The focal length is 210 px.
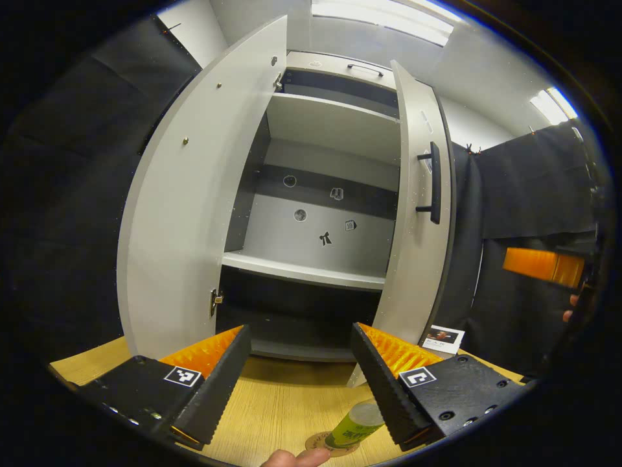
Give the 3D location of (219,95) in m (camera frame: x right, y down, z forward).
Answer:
(-0.100, -0.173, 0.165)

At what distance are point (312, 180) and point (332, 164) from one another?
9.6 cm

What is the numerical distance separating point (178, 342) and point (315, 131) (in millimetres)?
651

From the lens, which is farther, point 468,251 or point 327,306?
point 468,251

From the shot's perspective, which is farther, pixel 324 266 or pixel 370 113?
pixel 324 266

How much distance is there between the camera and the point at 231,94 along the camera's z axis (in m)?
0.194

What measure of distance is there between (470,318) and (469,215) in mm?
888

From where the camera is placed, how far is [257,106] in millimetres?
322

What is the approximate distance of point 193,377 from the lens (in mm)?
60

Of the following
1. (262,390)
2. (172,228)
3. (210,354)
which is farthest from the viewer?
(262,390)

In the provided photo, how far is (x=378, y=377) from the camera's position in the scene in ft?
0.266

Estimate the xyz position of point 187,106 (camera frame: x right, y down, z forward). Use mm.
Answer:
(-103, -122, 120)

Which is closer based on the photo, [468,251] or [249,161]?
[249,161]

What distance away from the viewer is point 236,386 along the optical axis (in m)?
0.334

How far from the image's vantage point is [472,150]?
122.1cm

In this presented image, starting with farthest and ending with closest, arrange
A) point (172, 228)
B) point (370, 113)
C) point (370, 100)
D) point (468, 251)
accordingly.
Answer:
point (468, 251), point (370, 100), point (370, 113), point (172, 228)

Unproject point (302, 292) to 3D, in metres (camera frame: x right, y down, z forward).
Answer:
(-0.027, 0.208, 0.634)

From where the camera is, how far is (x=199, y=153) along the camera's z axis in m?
0.179

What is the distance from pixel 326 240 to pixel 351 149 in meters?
0.357

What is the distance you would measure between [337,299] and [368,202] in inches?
14.96

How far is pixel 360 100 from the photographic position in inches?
20.68

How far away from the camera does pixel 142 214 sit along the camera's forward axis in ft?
0.368

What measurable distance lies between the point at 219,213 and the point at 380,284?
1.100ft
